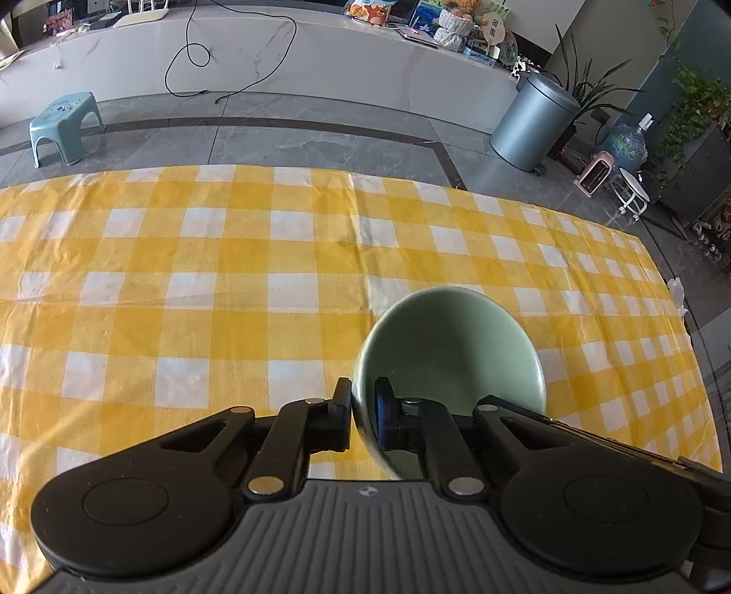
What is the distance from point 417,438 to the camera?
9.8cm

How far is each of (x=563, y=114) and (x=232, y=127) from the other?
1.208 metres

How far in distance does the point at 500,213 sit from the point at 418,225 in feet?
0.356

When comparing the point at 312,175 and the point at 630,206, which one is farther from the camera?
the point at 630,206

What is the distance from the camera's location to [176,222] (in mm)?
205

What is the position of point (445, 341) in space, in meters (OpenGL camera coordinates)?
(0.040, -0.019, -0.171)

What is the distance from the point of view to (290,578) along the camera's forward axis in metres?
0.037

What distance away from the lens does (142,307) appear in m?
0.170

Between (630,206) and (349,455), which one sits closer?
(349,455)

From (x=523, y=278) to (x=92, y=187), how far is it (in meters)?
0.374

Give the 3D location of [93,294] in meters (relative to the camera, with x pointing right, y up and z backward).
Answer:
(-0.170, 0.007, -0.162)

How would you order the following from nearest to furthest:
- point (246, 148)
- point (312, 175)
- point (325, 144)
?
1. point (312, 175)
2. point (246, 148)
3. point (325, 144)

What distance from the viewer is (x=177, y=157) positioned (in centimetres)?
78.6

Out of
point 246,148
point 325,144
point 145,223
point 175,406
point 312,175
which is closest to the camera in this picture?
point 175,406

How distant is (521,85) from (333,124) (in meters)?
0.800

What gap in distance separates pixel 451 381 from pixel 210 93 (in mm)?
1288

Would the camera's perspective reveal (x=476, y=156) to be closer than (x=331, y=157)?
No

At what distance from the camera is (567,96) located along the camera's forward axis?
3.216ft

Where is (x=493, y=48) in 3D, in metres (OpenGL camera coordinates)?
(0.546, 1.103, -1.080)

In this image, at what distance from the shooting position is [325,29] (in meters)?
0.863

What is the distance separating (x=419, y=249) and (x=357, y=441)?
0.147 m

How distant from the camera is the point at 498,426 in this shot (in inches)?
3.31

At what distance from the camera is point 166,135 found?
2.685 feet
